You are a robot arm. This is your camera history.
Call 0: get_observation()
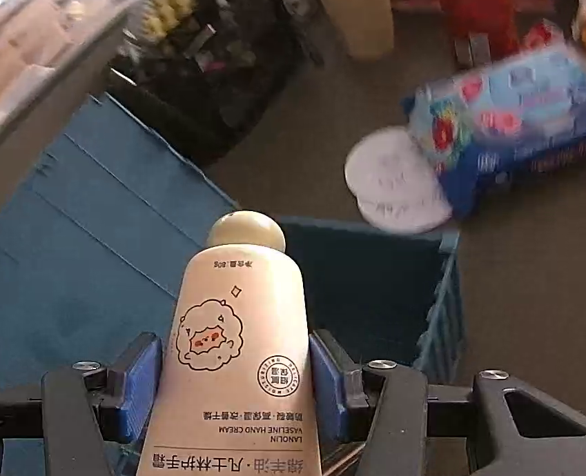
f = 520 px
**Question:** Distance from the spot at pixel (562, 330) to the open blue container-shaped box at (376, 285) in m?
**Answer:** 0.118 meters

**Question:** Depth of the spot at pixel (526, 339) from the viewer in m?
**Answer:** 0.272 meters

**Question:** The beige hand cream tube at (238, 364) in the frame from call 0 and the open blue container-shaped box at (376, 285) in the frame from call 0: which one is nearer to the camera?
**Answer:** The beige hand cream tube

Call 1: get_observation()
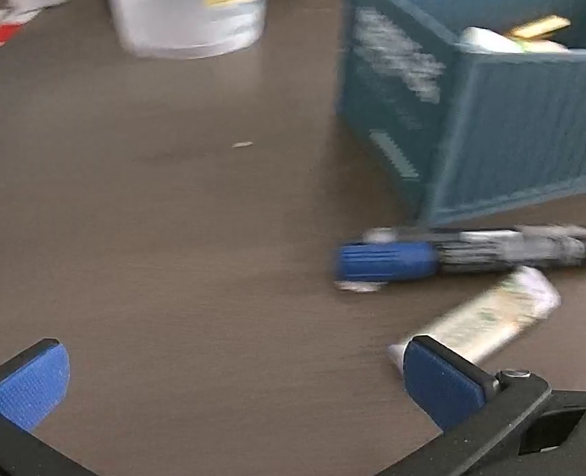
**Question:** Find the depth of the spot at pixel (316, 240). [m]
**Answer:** 0.238 meters

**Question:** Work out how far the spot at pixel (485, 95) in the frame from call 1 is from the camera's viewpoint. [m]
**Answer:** 0.198 meters

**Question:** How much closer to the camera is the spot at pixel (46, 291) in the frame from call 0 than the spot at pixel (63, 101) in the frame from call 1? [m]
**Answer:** 0.122 meters

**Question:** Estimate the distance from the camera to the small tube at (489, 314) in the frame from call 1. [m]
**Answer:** 0.202 meters

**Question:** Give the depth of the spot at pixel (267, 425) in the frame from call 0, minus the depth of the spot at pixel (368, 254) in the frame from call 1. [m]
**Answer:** -0.102 meters

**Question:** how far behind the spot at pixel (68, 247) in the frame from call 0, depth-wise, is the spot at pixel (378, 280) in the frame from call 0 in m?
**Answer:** 0.058 meters

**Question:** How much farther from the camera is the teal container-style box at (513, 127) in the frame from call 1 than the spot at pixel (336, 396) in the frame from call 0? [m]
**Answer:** 0.116 meters

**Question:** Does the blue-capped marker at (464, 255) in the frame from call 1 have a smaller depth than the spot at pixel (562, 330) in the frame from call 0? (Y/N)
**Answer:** Y

